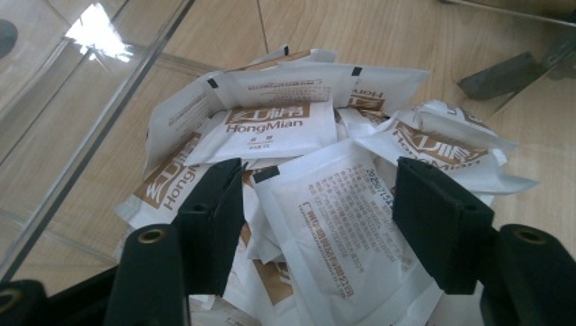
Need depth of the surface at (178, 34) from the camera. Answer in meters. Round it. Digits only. 0.24
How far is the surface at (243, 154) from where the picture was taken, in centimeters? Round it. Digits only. 13
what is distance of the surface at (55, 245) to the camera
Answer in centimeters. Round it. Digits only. 18
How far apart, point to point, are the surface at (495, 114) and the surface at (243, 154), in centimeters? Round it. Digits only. 18
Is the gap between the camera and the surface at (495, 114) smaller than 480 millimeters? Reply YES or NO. YES
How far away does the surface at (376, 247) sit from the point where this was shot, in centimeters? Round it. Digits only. 10
